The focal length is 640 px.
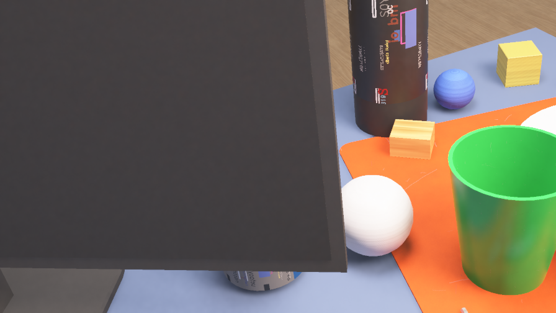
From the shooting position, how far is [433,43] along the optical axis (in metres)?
2.841

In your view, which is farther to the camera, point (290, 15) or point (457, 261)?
point (457, 261)

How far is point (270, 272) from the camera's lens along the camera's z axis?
1.599 feet

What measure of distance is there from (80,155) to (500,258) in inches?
11.33

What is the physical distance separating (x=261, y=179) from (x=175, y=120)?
0.060 metres

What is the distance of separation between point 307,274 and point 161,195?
0.172 meters

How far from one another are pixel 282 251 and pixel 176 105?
118 mm

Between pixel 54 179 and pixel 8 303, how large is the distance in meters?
0.178

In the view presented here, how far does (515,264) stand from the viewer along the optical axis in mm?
445

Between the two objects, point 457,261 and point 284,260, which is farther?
point 457,261

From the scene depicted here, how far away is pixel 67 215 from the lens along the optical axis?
41.0cm

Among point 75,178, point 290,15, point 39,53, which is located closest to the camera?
point 290,15

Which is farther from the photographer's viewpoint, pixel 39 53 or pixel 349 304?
pixel 349 304

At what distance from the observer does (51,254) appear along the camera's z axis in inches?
17.11

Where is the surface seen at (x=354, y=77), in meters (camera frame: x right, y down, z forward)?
(0.077, -0.080, 0.646)

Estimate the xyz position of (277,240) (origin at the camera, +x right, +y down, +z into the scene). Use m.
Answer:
(-0.001, 0.052, 0.397)

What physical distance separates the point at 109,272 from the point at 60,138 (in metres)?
0.189

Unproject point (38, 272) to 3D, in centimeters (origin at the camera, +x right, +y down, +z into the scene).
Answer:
(-20.3, 9.8, 54.1)

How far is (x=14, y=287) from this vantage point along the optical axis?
53.0cm

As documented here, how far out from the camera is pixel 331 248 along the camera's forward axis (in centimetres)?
39.6

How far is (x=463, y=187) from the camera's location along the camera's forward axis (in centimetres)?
42.6

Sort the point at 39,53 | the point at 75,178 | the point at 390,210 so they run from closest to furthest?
the point at 39,53
the point at 75,178
the point at 390,210

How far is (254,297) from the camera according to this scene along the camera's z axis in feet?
1.644
